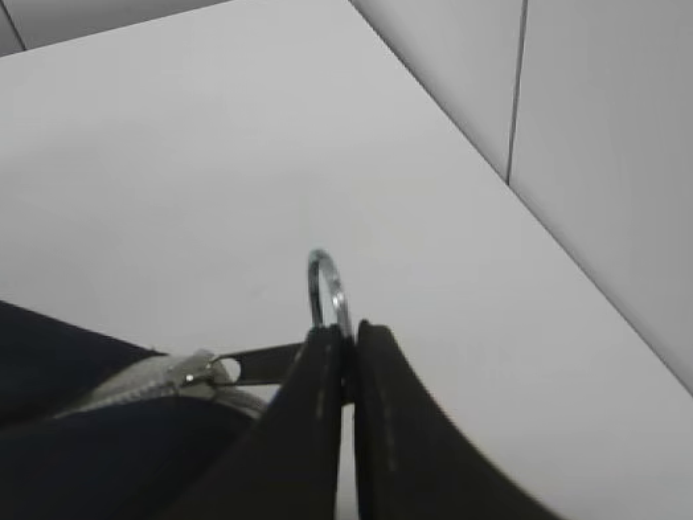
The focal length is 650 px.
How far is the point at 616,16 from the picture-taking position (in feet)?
1.03

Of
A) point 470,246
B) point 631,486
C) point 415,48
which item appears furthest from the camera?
point 415,48

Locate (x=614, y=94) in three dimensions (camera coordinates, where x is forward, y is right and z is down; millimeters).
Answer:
(333, 139, -86)

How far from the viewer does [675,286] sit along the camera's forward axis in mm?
330

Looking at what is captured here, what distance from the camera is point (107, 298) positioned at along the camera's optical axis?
42.6 cm

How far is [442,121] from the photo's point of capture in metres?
0.54

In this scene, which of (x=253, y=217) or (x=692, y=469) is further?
(x=253, y=217)

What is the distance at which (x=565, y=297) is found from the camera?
387 millimetres

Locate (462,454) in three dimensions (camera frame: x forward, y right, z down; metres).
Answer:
(0.079, 0.014, 0.023)

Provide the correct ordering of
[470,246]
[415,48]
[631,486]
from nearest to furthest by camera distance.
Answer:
[631,486]
[470,246]
[415,48]

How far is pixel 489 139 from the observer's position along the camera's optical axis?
0.49 metres

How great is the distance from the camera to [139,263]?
1.463ft

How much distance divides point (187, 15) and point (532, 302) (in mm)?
557

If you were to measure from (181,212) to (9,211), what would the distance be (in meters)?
0.14

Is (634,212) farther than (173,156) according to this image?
No

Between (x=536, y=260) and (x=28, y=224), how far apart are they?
36.8 centimetres

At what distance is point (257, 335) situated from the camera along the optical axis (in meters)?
0.39

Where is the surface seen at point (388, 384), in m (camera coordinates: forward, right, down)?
(0.095, 0.006, 0.018)

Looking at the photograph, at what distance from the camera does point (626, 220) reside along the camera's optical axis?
13.95 inches

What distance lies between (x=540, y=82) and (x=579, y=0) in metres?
0.07

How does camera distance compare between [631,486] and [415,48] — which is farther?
[415,48]

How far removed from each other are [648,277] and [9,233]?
43.4 cm

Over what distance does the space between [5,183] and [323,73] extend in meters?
0.29
